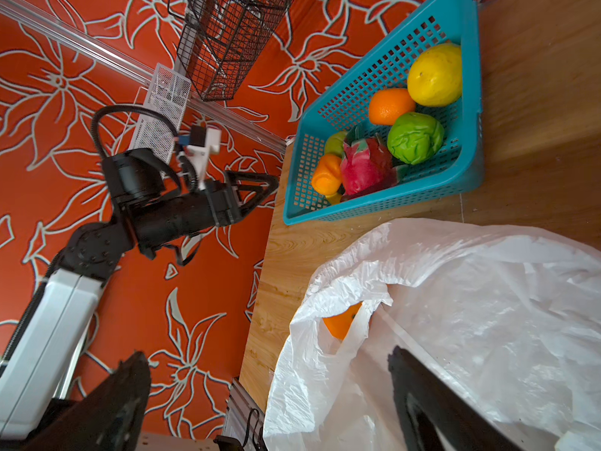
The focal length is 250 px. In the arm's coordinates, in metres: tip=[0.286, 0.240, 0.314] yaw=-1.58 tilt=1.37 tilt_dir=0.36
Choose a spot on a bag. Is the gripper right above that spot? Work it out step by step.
Bag: pixel (510, 306)
Going straight down, the gripper lands at: (580, 401)
Error right in the picture ≈ -0.008 m
Error up in the picture ≈ 0.077 m
Picture right, in the arm's axes = (cos(yaw), sin(yaw)) = (cos(-1.58), sin(-1.58)) = (-0.009, -1.000)
Picture up, in the arm's axes = (-sin(yaw), cos(yaw)) = (1.000, -0.009)
Move = error right × picture right + error up × picture up = -0.008 × (-0.009, -1.000) + 0.077 × (1.000, -0.009) = (0.077, 0.007) m
New position = tip + move = (0.286, 0.240) + (0.077, 0.007) = (0.363, 0.247) m
Length of the move = √(0.077² + 0.007²) = 0.077 m
Lined up (within 0.02 m)? 0.077 ≥ 0.02, so no
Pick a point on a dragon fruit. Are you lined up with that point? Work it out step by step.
Dragon fruit: pixel (365, 168)
Going straight down, the gripper lands at: (580, 401)
Error right in the picture ≈ -0.058 m
Error up in the picture ≈ 0.282 m
Picture right, in the arm's axes = (cos(yaw), sin(yaw)) = (cos(-1.58), sin(-1.58)) = (-0.009, -1.000)
Picture up, in the arm's axes = (-sin(yaw), cos(yaw)) = (1.000, -0.009)
Move = error right × picture right + error up × picture up = -0.058 × (-0.009, -1.000) + 0.282 × (1.000, -0.009) = (0.283, 0.055) m
New position = tip + move = (0.286, 0.240) + (0.283, 0.055) = (0.569, 0.295) m
Length of the move = √(0.283² + 0.055²) = 0.288 m
Lined up (within 0.02 m)? 0.288 ≥ 0.02, so no
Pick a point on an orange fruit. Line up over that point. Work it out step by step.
Orange fruit: pixel (393, 102)
Going straight down, the gripper lands at: (580, 401)
Error right in the picture ≈ 0.014 m (measured parallel to the ground, though from here the point appears left of the landing spot)
Error up in the picture ≈ 0.371 m
Picture right, in the arm's axes = (cos(yaw), sin(yaw)) = (cos(-1.58), sin(-1.58)) = (-0.009, -1.000)
Picture up, in the arm's axes = (-sin(yaw), cos(yaw)) = (1.000, -0.009)
Move = error right × picture right + error up × picture up = 0.014 × (-0.009, -1.000) + 0.371 × (1.000, -0.009) = (0.371, -0.017) m
New position = tip + move = (0.286, 0.240) + (0.371, -0.017) = (0.657, 0.223) m
Length of the move = √(0.371² + (-0.017)²) = 0.371 m
Lined up already (within 0.02 m)? 0.371 ≥ 0.02, so no
